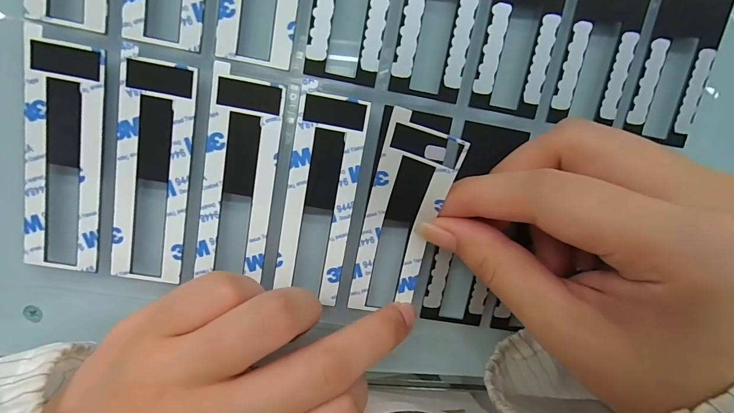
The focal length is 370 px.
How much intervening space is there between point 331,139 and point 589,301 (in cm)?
10.6

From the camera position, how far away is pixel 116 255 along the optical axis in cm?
15.1

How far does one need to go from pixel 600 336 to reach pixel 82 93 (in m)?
0.195

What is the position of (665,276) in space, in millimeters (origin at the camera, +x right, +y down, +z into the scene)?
(77, 18, 96)

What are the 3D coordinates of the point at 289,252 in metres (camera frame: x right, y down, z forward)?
(-0.032, 0.019, 0.156)

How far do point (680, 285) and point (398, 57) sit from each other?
0.369 ft

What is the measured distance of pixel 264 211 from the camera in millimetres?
152

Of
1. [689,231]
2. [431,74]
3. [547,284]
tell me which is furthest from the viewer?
[431,74]

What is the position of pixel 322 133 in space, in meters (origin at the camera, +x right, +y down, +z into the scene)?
(-0.018, -0.029, 0.147)

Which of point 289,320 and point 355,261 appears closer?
point 289,320

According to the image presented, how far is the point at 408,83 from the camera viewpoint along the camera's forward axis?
0.144 meters

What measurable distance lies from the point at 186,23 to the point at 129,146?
0.050 meters

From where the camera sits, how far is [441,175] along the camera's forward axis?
0.433ft

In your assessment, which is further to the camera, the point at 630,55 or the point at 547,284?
the point at 630,55

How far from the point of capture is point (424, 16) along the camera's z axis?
0.139 metres

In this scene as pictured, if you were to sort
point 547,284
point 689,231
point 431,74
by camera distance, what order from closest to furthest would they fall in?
point 689,231 → point 547,284 → point 431,74

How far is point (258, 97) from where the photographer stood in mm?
142

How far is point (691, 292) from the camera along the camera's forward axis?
0.303 feet

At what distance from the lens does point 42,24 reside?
132 mm

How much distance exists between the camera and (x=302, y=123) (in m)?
0.145

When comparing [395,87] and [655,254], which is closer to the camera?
[655,254]

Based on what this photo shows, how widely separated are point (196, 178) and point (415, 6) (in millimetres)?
107

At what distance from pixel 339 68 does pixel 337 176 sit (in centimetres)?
4.1
